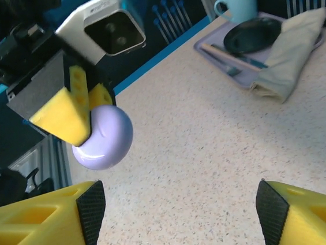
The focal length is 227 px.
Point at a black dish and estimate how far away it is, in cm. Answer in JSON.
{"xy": [254, 34], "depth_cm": 60.7}
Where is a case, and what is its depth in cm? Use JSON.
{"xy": [104, 137], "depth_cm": 15.9}
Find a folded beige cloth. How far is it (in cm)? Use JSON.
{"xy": [291, 54], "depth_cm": 47.1}
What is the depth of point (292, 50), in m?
0.479
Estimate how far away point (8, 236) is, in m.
0.057
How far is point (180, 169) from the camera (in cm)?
44.3
